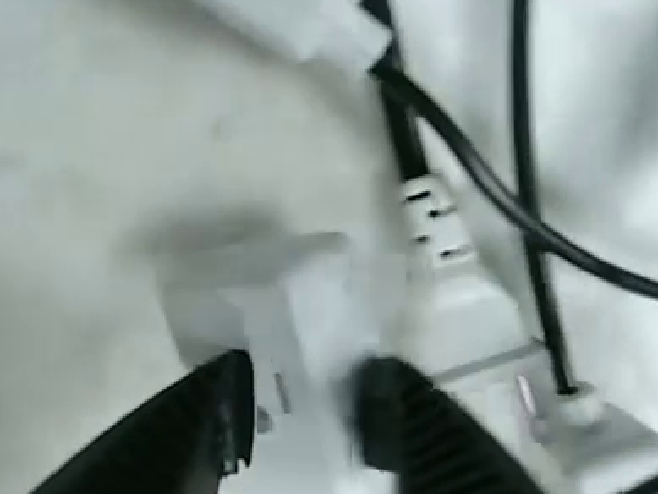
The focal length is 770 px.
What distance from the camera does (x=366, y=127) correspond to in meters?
0.134

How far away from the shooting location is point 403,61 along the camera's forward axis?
0.429 ft

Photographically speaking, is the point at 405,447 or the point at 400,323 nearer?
the point at 405,447

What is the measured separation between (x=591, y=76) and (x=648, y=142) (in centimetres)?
1.6

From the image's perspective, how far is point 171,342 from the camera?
14.1 centimetres

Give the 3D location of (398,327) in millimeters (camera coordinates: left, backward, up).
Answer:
(-13, -143, -15)

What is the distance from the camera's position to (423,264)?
13.9 centimetres

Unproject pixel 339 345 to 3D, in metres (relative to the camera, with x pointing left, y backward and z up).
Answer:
(-0.002, -0.130, -0.017)

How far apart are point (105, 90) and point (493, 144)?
0.068 m

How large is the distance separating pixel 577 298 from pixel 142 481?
8.8 cm

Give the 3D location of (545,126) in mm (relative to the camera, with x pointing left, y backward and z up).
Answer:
(-38, -137, 21)

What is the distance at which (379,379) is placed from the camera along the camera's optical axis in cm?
13.0

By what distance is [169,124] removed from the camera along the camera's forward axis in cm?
13.1

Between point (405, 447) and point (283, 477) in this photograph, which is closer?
point (405, 447)

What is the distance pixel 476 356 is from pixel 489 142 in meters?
0.038

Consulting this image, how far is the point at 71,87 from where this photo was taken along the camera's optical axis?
0.129 metres

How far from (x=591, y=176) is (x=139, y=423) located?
3.48 inches

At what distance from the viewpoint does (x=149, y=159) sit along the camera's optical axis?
0.132 m

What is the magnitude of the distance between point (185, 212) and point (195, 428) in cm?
4.1

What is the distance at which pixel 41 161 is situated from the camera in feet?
0.432

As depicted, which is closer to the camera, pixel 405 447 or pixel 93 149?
pixel 405 447
